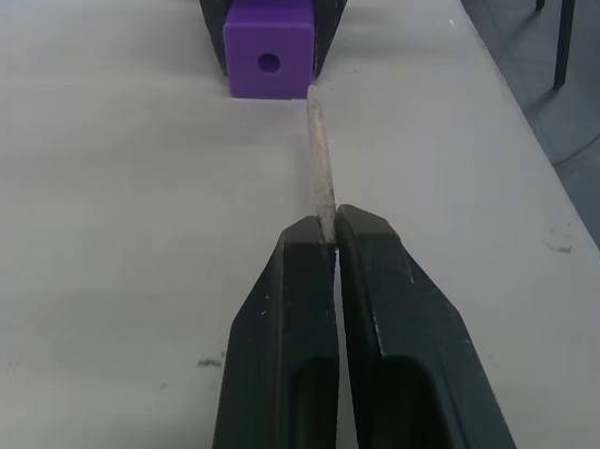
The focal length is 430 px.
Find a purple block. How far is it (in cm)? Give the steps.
Pixel: (271, 21)
Endpoints: (225, 41), (313, 41)
Size in the image = 313 - 225 = 88 px
Real size ~ 2.9 cm
Distance from the camera = focal length * real size / size in the image = 430 * 2.9 / 88 = 14.2 cm
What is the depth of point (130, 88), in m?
0.158
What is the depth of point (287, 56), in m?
0.144
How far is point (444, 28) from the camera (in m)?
0.190
